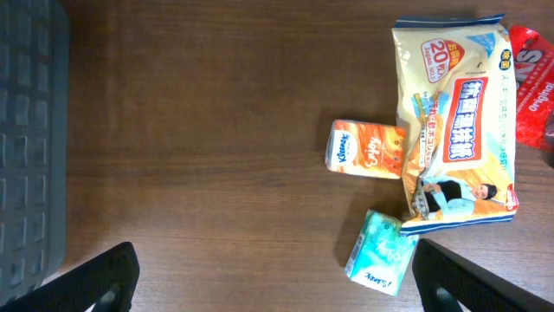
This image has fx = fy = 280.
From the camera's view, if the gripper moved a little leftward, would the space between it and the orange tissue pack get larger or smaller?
larger
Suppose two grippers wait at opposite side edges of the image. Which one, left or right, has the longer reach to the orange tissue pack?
left
